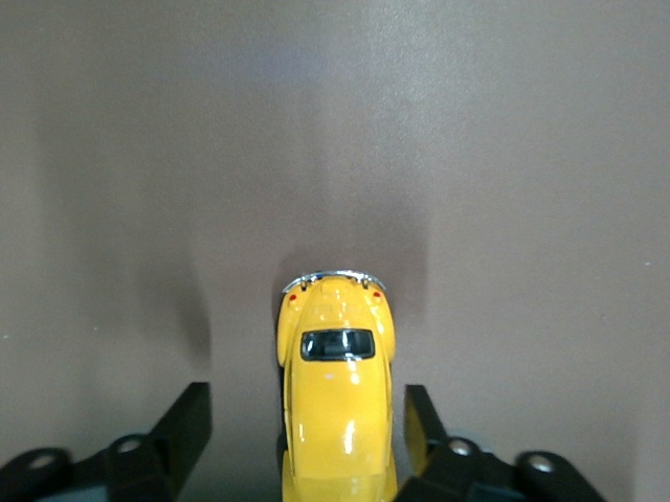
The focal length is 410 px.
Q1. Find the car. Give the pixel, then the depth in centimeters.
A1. <337, 397>, 14 cm

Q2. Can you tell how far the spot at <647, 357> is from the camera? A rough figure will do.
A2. about 18 cm

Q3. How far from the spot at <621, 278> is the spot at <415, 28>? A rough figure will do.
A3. about 14 cm

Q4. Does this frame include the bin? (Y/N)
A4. N

